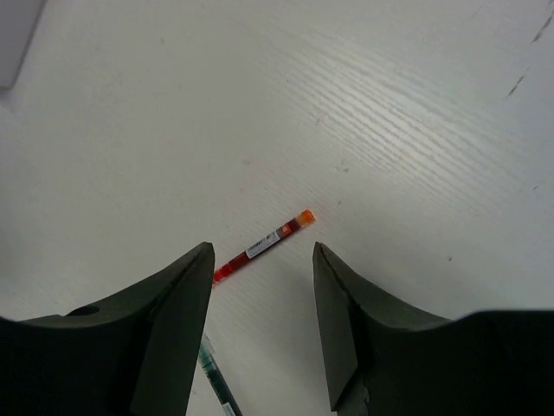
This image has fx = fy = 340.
What's the distance to pixel 385,176 from the camera position in centimeters? Return JSON.
=> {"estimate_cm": 23.3}
Is pixel 371,298 nearer to the camera than pixel 493,230, or the other way round? Return JSON.
=> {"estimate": "pixel 371,298"}
How far back from the lens is pixel 339,269 in centimeters? Return JSON.
=> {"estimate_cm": 11.2}
